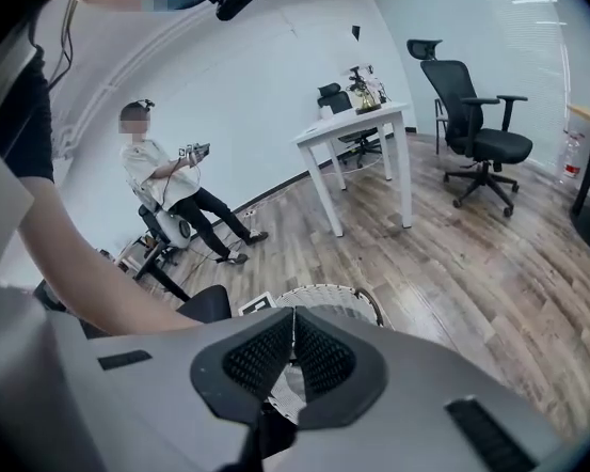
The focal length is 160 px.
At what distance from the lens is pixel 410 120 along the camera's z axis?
2.049 meters

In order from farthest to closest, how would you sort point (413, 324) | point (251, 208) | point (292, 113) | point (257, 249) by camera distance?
point (251, 208) → point (292, 113) → point (257, 249) → point (413, 324)

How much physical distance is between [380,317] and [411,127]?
3.328 m

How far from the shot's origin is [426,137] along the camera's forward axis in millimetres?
1865

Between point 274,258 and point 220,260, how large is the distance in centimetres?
67.5

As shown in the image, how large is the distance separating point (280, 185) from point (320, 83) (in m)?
1.679

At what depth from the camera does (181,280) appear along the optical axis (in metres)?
1.857

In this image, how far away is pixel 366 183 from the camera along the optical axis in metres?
1.612

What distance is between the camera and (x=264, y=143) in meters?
2.170

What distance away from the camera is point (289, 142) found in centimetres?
221.2

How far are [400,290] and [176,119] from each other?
125.94 inches

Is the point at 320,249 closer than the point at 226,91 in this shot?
Yes

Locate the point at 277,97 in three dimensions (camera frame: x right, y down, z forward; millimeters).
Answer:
(-247, -1936, 1829)

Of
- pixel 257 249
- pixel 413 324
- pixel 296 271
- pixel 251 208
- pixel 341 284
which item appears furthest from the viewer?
pixel 251 208

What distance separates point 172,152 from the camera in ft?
6.471

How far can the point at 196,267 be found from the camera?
191.9 cm

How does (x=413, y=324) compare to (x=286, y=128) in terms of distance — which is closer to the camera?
(x=413, y=324)

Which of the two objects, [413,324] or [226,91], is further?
[226,91]

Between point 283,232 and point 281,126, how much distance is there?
5.307 ft

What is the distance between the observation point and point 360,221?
4.075 feet

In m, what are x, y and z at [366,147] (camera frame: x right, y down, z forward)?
(1.027, -1.263, 2.020)

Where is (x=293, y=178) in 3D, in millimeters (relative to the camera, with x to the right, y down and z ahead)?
(-19, -932, 2536)

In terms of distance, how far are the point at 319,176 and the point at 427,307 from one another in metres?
0.905
